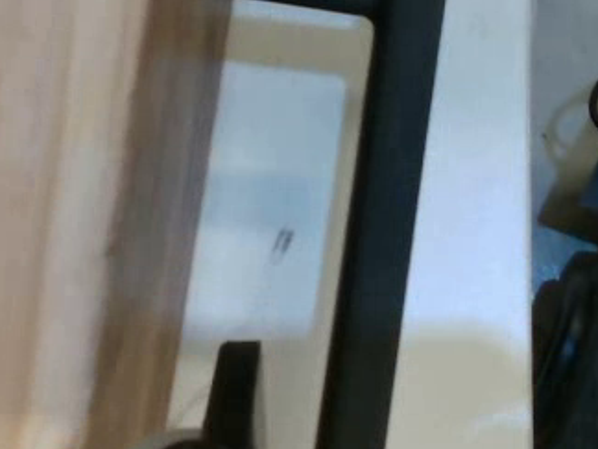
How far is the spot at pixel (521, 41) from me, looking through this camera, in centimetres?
The spot at pixel (521, 41) sits about 32.4 cm away.
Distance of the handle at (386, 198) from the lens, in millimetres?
Estimated at 253 mm.
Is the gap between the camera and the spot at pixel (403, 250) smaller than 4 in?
No
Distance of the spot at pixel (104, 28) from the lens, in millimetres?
It's about 202 mm away.
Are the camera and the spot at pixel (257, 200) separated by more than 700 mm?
No
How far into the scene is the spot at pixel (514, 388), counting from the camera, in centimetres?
Estimated at 31.2 cm.
